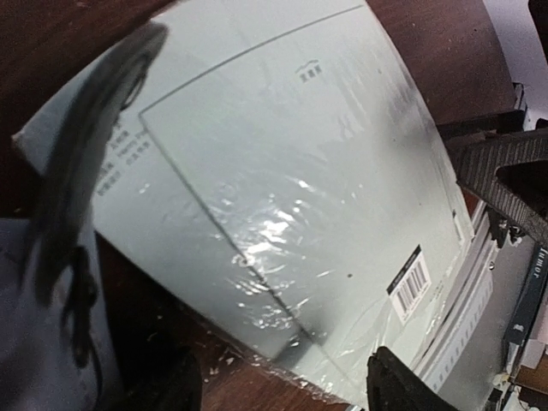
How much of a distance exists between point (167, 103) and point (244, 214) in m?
0.041

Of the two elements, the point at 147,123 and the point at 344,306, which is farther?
the point at 344,306

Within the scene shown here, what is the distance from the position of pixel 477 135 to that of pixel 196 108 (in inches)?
8.03

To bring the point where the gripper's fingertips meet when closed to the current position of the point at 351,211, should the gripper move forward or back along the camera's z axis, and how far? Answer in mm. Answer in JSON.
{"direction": "forward", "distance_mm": 19}

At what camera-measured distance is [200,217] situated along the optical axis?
8.3 centimetres

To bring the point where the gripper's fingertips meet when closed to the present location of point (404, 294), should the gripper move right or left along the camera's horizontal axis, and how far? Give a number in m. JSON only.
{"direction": "right", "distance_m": 0.063}

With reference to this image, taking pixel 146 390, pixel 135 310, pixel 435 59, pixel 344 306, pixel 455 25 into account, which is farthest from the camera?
pixel 455 25

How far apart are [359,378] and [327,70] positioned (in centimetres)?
13.7

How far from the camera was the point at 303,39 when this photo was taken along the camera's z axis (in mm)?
95

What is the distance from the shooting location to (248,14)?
84mm

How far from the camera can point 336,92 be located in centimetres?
10.4

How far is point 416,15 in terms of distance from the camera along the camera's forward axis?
0.535 ft

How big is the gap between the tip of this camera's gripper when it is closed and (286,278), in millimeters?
31

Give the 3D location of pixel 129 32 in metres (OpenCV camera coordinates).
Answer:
(-0.054, -0.064, 0.078)

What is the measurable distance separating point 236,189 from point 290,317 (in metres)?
0.050

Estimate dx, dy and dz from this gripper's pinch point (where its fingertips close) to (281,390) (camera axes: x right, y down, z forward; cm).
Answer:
(-0.1, 3.4, 3.2)

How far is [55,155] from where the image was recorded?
6.3 centimetres

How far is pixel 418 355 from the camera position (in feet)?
0.632

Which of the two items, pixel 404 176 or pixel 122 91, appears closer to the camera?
pixel 122 91

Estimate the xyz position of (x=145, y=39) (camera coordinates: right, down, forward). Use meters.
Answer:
(-0.041, -0.053, 0.070)

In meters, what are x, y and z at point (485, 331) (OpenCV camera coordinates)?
(0.266, 0.153, 0.289)

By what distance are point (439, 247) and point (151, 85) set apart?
0.165 m

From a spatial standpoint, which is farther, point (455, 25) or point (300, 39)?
point (455, 25)

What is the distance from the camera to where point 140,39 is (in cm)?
6.9

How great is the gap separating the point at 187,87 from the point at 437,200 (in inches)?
5.46

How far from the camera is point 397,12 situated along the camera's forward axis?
0.496 feet

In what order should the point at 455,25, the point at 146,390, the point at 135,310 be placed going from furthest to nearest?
the point at 455,25 > the point at 135,310 > the point at 146,390
